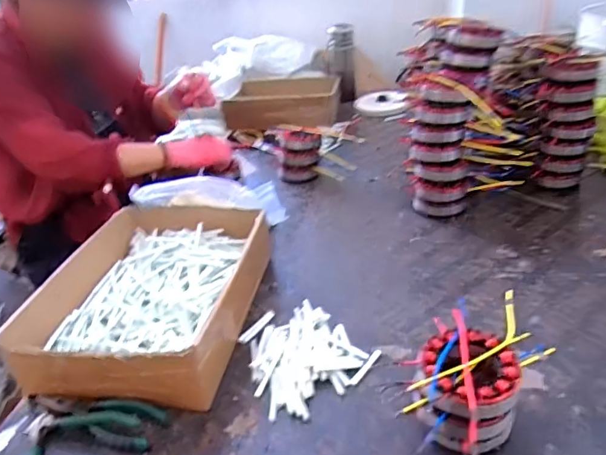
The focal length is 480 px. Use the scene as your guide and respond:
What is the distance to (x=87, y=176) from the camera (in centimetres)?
88.0

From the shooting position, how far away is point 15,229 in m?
1.053

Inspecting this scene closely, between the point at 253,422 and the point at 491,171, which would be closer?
the point at 253,422

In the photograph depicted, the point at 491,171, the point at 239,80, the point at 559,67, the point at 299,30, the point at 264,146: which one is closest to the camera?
the point at 559,67

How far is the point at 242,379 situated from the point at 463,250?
1.304 ft

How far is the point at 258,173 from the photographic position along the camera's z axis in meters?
1.078

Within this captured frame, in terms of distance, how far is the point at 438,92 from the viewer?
75.8 centimetres

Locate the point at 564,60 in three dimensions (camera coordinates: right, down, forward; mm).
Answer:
(419, -267, 768)

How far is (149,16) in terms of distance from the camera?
1.832 meters

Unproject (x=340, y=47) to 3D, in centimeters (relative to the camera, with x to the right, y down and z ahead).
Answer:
(10.6, -51.3, 135.8)

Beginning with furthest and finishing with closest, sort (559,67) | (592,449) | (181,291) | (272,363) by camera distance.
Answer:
(559,67)
(181,291)
(272,363)
(592,449)

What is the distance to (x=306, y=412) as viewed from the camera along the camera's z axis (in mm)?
505

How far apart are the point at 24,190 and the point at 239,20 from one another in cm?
119.9

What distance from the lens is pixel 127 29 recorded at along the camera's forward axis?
5.890 ft

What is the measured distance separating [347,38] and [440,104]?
2.174 feet

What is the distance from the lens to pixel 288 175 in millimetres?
1007

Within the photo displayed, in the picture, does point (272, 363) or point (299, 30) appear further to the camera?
point (299, 30)

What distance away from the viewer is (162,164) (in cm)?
92.9

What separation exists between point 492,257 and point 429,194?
0.162 meters

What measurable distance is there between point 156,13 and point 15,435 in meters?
1.713

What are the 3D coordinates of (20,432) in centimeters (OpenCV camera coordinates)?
(-30.2, 21.9, 50.7)

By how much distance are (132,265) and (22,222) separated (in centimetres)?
46.3

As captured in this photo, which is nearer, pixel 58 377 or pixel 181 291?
pixel 58 377
